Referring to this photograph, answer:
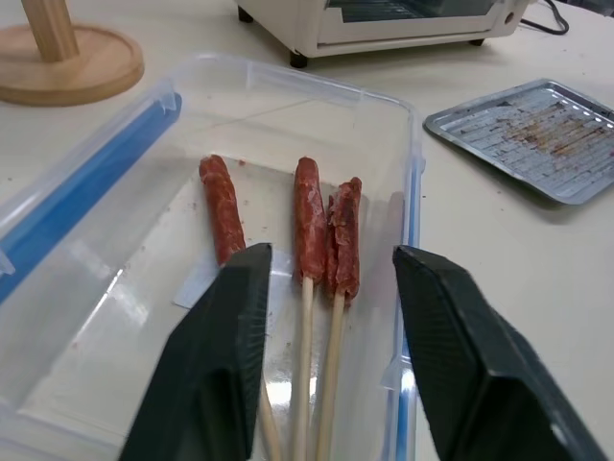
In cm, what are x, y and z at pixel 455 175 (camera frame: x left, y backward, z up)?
(-10.6, -26.7, 4.1)

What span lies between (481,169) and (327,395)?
21.0cm

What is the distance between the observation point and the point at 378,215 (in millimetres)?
234

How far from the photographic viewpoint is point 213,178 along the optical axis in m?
0.215

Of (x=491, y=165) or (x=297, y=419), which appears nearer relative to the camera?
(x=297, y=419)

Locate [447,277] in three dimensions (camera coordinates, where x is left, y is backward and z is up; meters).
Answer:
(-0.028, -0.075, -0.009)

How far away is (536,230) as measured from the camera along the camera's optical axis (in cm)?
23.6

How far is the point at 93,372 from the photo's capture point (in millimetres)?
144

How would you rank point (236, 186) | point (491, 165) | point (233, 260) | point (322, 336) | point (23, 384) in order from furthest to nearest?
point (491, 165), point (236, 186), point (322, 336), point (23, 384), point (233, 260)

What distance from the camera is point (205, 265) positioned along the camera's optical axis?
18.7 cm

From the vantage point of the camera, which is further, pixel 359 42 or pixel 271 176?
pixel 359 42

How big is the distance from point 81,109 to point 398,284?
10.64 inches

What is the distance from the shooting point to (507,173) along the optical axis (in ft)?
0.896

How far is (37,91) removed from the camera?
263mm

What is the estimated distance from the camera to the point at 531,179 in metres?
0.277

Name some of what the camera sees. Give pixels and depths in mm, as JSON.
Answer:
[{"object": "wooden skewer", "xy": [302, 365], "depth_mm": 158}]

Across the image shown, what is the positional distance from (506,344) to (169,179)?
0.207 metres

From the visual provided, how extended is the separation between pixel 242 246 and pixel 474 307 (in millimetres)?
137
